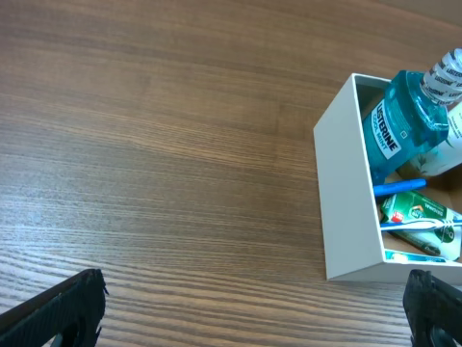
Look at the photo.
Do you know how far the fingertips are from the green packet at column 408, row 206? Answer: The distance separating the green packet at column 408, row 206 from the fingertips is 0.300 m.
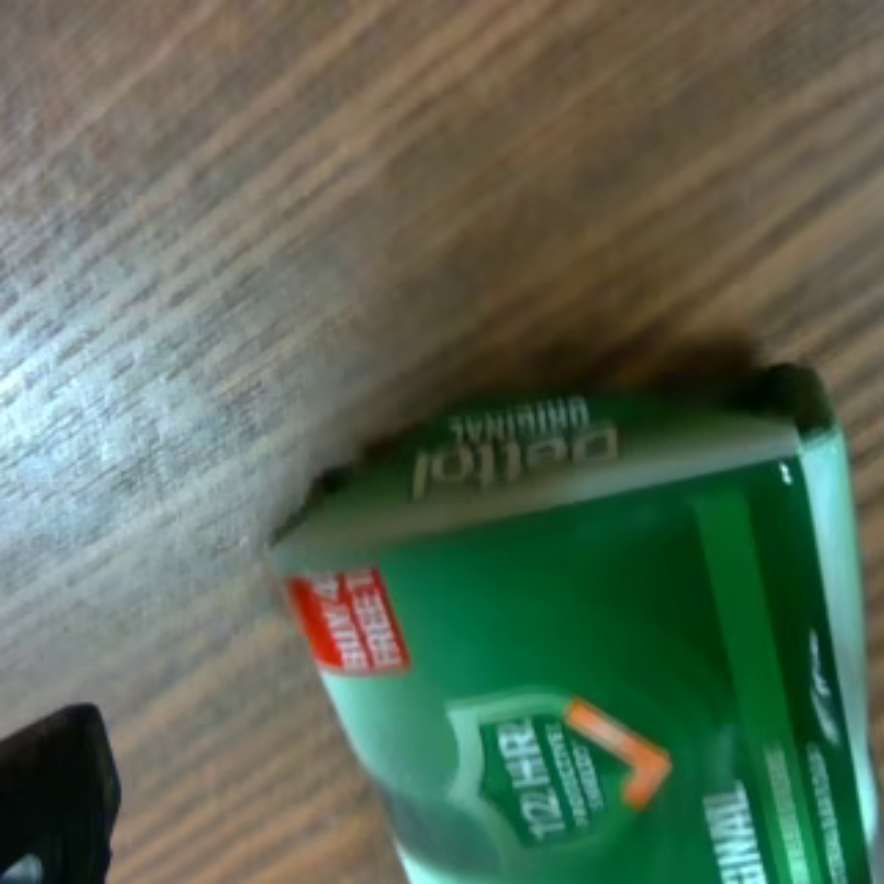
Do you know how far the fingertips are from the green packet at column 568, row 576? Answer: The distance separating the green packet at column 568, row 576 from the fingertips is 0.027 m.
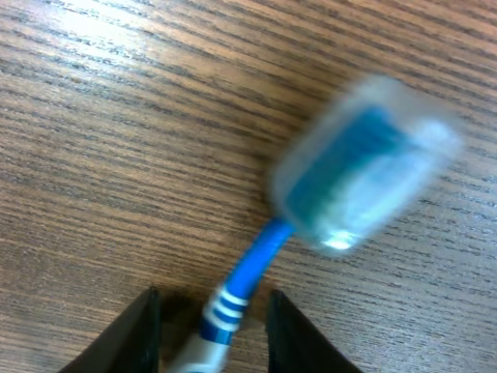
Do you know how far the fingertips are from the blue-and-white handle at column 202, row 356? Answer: The distance separating the blue-and-white handle at column 202, row 356 from the fingertips is 0.016 m.
